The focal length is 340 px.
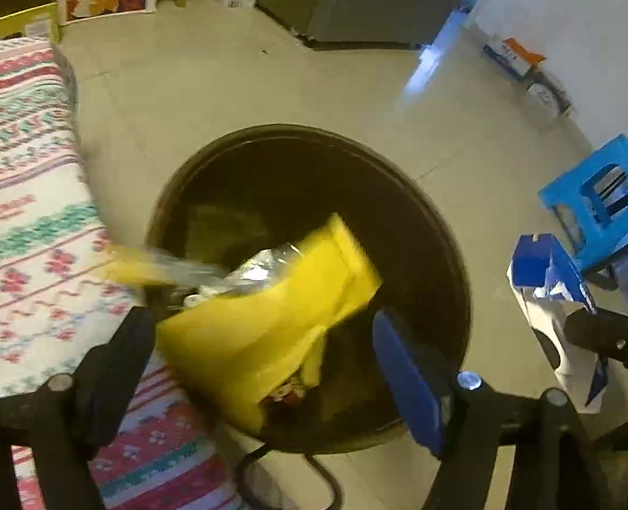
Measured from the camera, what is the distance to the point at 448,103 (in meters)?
1.149

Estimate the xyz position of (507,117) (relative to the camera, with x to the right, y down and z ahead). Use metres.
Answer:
(0.990, -0.641, 1.419)

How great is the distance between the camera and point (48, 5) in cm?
47.1

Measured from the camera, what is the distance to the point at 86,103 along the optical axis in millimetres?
543

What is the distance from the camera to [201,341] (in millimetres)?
142

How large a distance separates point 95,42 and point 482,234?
1.137 metres

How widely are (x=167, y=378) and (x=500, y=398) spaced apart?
0.132 meters

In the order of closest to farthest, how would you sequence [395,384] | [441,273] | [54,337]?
[395,384], [54,337], [441,273]

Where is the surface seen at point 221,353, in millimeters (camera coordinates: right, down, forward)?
(-40, 44, 144)

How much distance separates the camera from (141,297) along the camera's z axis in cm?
15.5

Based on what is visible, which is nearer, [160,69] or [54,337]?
[54,337]

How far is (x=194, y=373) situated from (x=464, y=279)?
229mm

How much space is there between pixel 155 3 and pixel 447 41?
171.9cm

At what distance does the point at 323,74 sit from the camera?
89.9 cm

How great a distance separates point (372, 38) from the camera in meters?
1.082

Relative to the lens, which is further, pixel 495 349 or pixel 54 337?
pixel 495 349

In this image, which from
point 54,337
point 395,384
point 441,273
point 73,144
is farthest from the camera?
point 441,273

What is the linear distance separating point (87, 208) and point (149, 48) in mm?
791

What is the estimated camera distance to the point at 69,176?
0.159 m

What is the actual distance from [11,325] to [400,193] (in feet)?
1.029

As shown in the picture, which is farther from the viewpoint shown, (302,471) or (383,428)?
(302,471)

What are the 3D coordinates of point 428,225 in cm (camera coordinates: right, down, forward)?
(10.7, -2.6, 30.7)

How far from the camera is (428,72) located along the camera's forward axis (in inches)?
49.17
